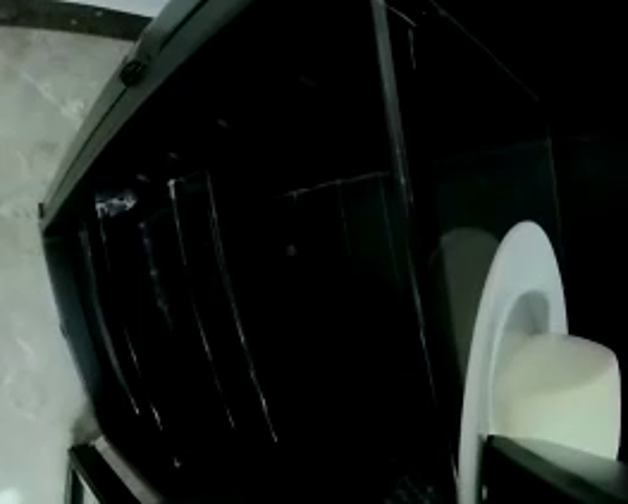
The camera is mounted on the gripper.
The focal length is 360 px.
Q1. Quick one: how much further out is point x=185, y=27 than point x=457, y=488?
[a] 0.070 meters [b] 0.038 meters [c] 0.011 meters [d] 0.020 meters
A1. b

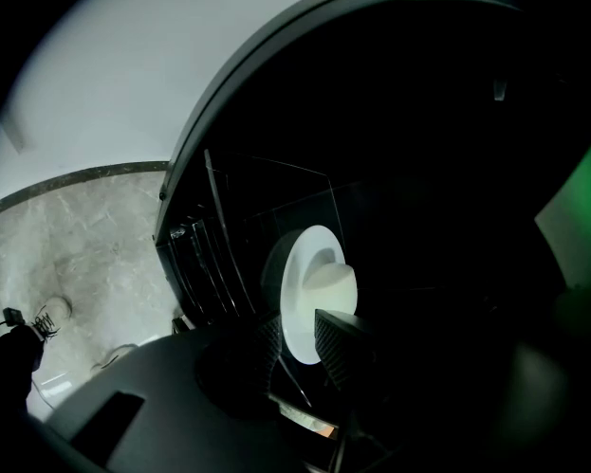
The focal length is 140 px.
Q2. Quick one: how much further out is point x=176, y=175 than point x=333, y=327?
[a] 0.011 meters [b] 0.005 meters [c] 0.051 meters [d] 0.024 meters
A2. d

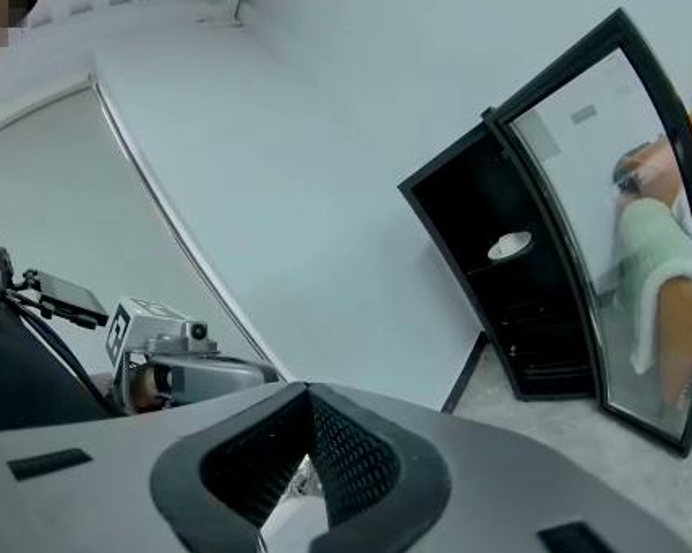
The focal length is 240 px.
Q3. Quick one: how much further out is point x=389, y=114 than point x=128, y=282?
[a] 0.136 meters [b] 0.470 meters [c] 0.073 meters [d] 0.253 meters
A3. b

